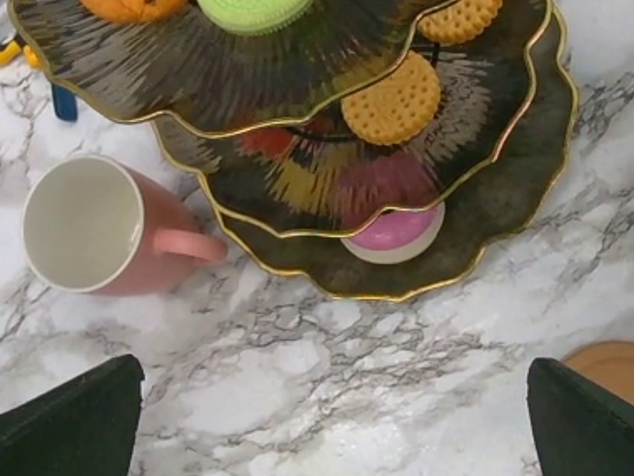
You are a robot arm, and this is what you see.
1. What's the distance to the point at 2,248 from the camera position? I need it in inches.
Looks like 20.9 inches.
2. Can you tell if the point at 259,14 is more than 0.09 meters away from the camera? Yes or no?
yes
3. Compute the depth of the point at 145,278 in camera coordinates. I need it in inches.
It's roughly 16.1 inches from the lens.
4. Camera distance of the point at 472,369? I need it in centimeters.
Depth: 41.5 centimeters.
